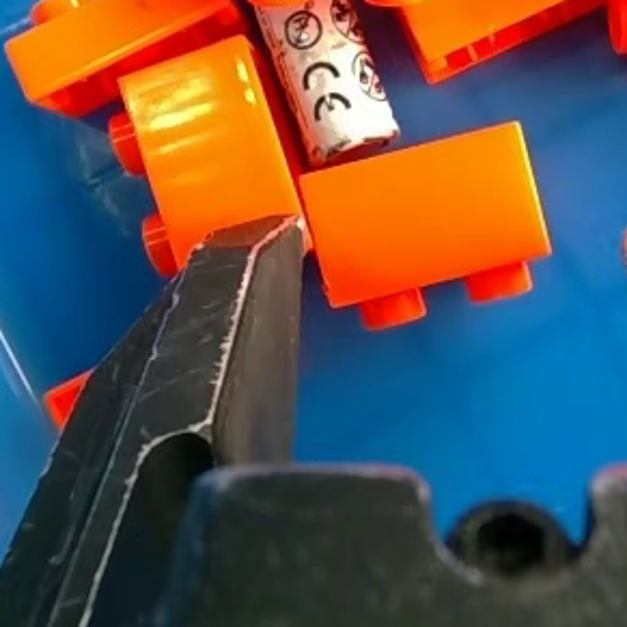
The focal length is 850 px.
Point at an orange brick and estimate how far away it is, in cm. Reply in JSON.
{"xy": [414, 218], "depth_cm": 11.0}
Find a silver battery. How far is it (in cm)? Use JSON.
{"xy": [315, 37], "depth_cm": 11.3}
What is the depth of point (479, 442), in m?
0.123
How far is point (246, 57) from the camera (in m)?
0.111
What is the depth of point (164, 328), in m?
0.075
